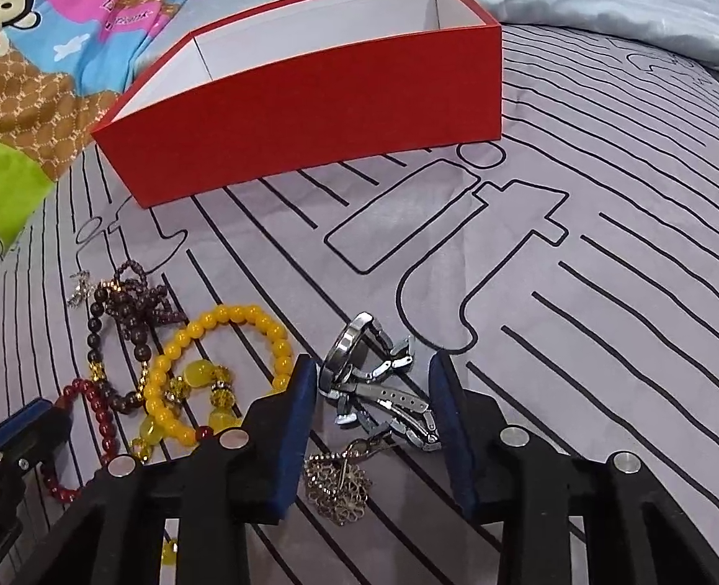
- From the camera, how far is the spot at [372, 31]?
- Around 282 millimeters.
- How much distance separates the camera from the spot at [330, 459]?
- Around 119 millimeters.
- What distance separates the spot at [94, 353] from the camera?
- Around 163 millimeters.
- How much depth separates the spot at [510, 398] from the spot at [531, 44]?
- Around 130 millimeters.
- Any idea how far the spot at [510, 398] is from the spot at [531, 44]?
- Around 288 millimeters.
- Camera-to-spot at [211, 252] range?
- Around 183 millimeters.
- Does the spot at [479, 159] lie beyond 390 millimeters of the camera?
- No.
